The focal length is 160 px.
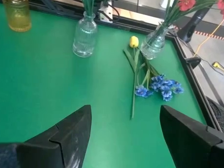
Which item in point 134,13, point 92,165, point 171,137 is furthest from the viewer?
point 134,13

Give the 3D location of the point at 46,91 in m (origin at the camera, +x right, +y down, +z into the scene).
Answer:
(-0.165, 0.018, 0.390)

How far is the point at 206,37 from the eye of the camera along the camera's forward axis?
2861 millimetres

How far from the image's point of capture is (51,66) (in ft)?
1.439

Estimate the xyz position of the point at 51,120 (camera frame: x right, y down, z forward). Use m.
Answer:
(-0.136, 0.082, 0.350)

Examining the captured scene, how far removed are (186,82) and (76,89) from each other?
0.391 meters

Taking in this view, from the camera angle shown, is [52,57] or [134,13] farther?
[134,13]

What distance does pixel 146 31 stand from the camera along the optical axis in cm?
66.3

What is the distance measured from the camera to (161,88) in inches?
18.13

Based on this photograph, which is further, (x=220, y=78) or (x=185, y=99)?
(x=220, y=78)

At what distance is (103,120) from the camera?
38.5 centimetres

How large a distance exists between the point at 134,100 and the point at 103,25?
1.141ft

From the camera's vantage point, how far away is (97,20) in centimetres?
61.0

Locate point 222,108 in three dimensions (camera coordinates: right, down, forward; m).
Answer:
(0.673, 0.146, 0.939)

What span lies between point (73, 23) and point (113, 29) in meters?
0.156

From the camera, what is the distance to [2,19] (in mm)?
493

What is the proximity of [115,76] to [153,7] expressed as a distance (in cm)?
281.3

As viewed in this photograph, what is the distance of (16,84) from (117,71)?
0.283 metres

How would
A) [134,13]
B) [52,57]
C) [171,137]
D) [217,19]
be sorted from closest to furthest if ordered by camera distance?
[171,137] → [52,57] → [134,13] → [217,19]

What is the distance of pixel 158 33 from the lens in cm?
50.1

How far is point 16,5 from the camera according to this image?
0.421 metres

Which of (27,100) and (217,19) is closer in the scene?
(27,100)

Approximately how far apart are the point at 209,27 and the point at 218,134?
379.9 centimetres
